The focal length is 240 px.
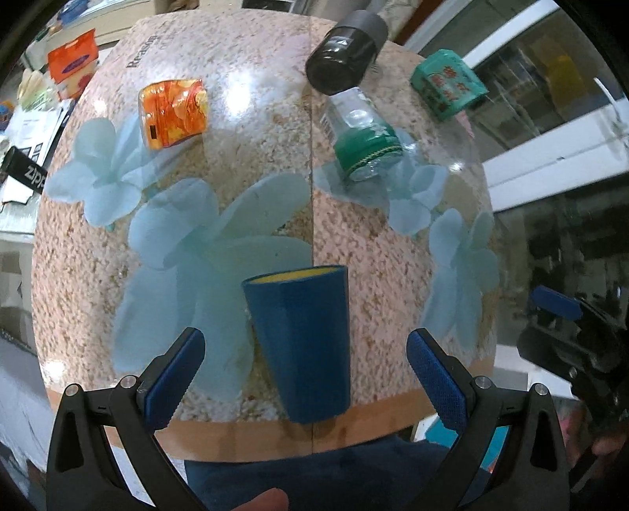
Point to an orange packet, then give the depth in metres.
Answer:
(172, 111), 0.142 metres

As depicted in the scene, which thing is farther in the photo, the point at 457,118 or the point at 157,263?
the point at 457,118

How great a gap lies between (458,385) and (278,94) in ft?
0.983

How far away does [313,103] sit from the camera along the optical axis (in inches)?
9.44

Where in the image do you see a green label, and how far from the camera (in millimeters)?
[364, 137], 185 millimeters

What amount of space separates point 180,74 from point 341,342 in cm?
33.6

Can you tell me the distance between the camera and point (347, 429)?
214 millimetres

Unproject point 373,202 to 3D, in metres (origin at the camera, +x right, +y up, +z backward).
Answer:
(0.068, 0.063, -0.247)

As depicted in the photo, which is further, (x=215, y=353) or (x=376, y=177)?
(x=376, y=177)

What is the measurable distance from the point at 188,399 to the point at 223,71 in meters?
0.360

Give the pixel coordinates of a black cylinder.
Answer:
[346,51]

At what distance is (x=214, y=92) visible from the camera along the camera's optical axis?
0.678ft

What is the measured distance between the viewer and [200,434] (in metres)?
0.172

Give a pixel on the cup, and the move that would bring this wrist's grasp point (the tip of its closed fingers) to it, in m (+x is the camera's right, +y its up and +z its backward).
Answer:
(302, 346), offset (-0.004, -0.018, -0.013)

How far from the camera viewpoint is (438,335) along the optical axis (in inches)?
10.17

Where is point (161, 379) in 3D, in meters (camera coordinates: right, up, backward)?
(-0.053, -0.043, -0.067)

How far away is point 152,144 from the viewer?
15.5 cm

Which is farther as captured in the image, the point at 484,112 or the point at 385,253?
the point at 484,112

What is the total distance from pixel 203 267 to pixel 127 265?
76mm

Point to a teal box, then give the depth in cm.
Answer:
(447,88), 23.9 cm

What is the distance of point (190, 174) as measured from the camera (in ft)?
0.639

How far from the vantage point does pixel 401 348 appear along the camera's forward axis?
0.789 feet
